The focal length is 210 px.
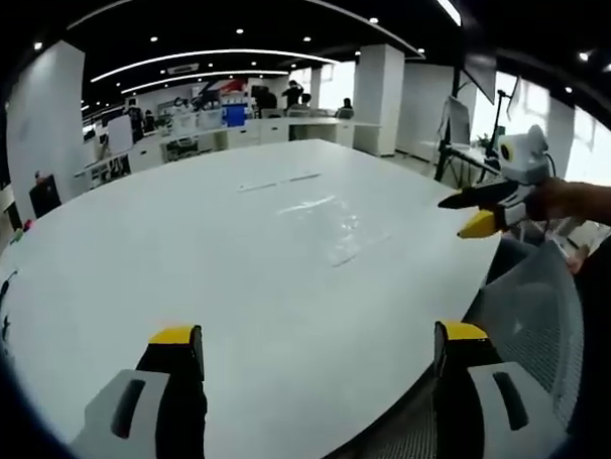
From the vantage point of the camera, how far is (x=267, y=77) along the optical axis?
18.761 ft

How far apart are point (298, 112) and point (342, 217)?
3.497 m

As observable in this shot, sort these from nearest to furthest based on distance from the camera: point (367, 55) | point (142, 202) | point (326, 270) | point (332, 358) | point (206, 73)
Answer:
point (332, 358) < point (326, 270) < point (142, 202) < point (367, 55) < point (206, 73)

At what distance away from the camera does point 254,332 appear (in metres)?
0.236

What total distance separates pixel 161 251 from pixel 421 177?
3.075 feet

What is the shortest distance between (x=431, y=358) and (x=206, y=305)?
305 millimetres

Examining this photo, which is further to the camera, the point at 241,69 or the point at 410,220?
the point at 241,69

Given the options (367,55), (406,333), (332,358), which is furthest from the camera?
(367,55)

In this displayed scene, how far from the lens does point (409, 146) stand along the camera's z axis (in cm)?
429.9

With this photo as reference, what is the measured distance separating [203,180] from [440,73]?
16.641ft

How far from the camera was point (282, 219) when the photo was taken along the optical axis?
46.1 cm

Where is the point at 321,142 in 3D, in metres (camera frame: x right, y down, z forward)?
(0.093, -0.537, 1.248)

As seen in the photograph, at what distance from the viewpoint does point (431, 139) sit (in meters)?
3.800

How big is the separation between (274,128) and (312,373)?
2.693 metres

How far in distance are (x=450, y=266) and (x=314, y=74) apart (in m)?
6.892

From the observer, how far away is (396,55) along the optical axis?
3.046 metres

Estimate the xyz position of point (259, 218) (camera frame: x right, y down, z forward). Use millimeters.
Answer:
(-100, -24, 461)

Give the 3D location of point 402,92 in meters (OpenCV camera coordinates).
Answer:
(2.241, -3.229, 3.874)

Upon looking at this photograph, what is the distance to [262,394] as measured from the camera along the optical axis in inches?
6.63

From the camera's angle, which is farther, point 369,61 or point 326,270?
point 369,61

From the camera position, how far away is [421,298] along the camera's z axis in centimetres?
27.9

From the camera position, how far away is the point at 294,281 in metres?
0.311

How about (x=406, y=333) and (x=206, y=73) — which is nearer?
(x=406, y=333)
